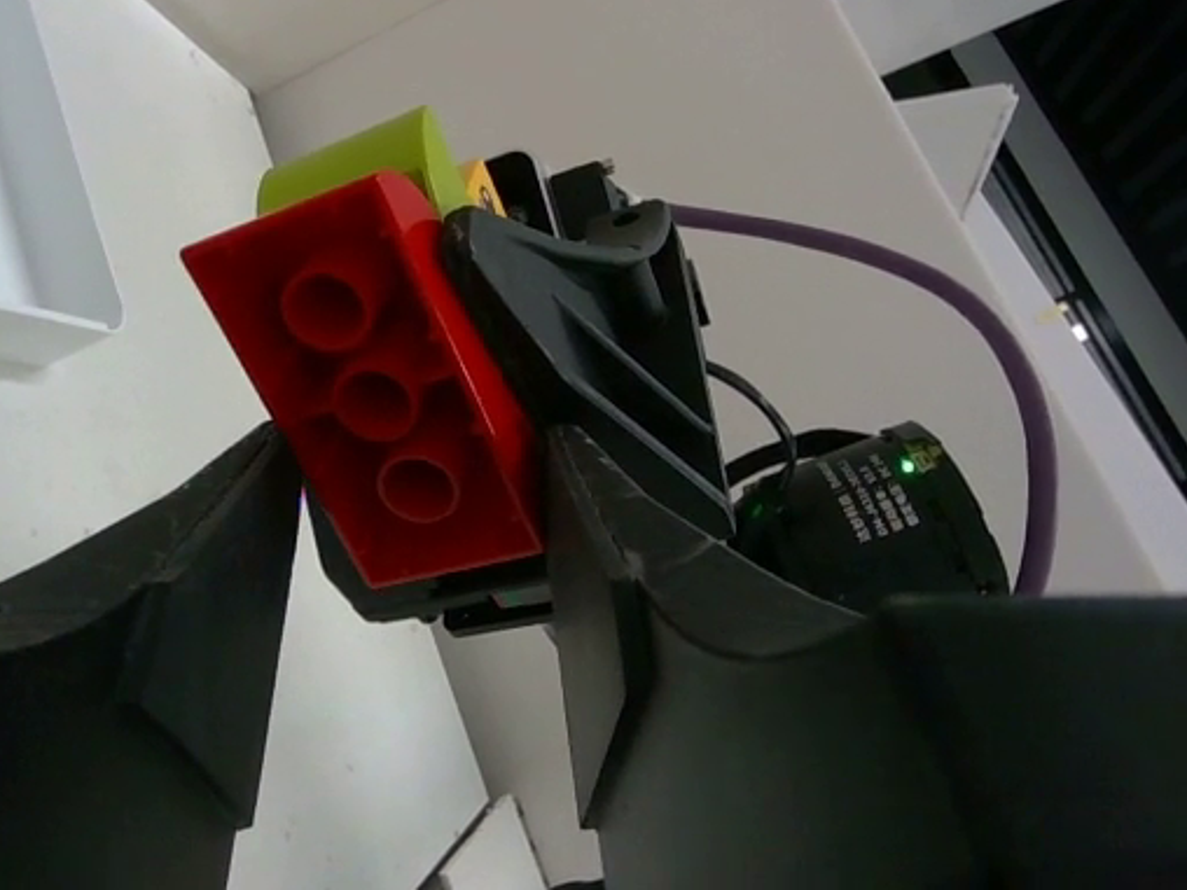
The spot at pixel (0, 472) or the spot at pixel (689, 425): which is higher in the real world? spot at pixel (689, 425)
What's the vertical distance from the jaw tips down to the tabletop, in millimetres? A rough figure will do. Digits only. 229
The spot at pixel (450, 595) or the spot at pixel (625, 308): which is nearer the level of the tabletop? spot at pixel (450, 595)
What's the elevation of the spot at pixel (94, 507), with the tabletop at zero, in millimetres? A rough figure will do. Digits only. 0
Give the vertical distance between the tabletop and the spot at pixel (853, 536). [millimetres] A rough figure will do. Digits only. 295
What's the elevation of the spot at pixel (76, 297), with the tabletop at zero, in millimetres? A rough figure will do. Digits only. 25
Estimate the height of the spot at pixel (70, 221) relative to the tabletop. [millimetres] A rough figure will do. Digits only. 33
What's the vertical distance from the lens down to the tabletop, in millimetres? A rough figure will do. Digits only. 267
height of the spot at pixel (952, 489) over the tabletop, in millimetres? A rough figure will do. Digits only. 324
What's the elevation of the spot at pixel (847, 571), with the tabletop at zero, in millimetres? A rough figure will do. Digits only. 290
